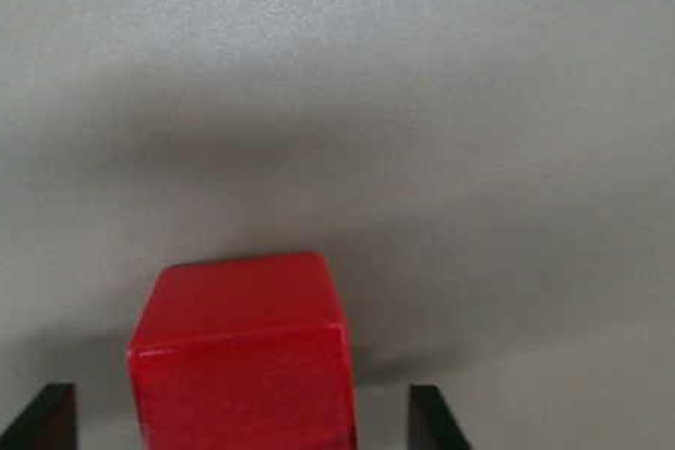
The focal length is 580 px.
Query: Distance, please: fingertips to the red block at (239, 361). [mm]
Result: 37 millimeters.
